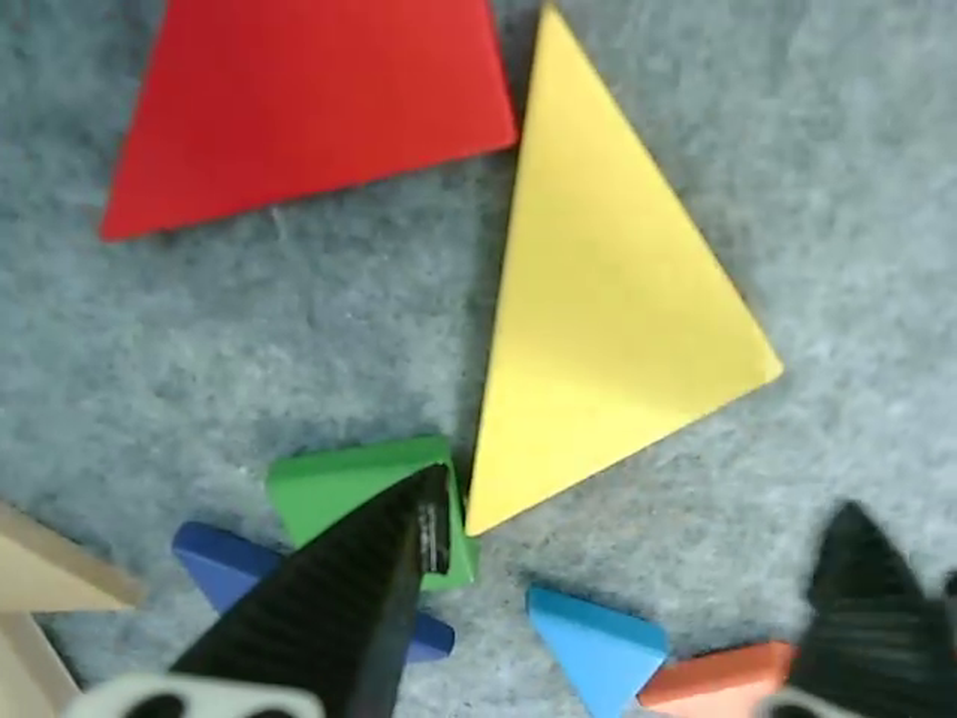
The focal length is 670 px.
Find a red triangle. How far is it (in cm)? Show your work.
Position in the image: (314, 105)
Endpoints: (132, 122), (497, 49)
Span in the image = √((497 - 132)² + (122 - 49)²) = 372 px
True span ≈ 5.4 cm
Distance = focal length · true span / span in the image = 670 · 5.4 / 372 = 9.7 cm
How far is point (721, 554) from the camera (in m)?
0.149
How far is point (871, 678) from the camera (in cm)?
7.6
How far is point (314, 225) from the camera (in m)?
0.115
